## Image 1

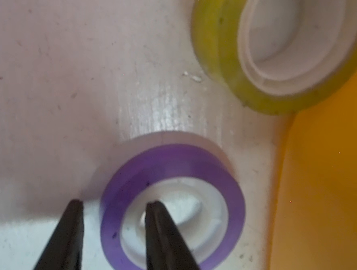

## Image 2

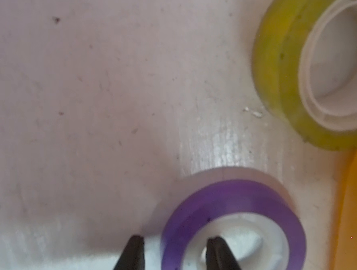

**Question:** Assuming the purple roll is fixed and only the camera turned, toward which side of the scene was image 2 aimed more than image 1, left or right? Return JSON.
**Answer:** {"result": "left"}

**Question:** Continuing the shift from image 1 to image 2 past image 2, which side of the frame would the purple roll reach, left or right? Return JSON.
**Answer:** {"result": "right"}

